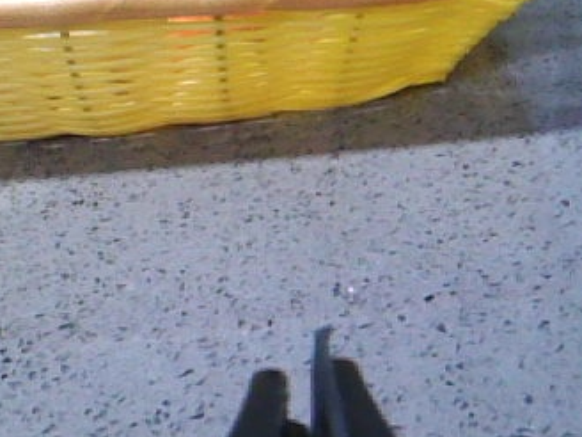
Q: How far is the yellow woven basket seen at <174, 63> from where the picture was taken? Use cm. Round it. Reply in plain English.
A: Around 27 cm.
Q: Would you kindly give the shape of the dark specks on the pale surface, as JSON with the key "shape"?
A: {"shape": "irregular"}
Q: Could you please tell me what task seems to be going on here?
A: The gripper seems to be near a yellow woven basket, but the exact task isn't clear from this view.
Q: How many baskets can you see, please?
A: There is one basket in view.
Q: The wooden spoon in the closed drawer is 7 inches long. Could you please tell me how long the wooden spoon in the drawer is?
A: 7 inches
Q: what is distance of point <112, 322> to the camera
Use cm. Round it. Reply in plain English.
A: About 23 cm.
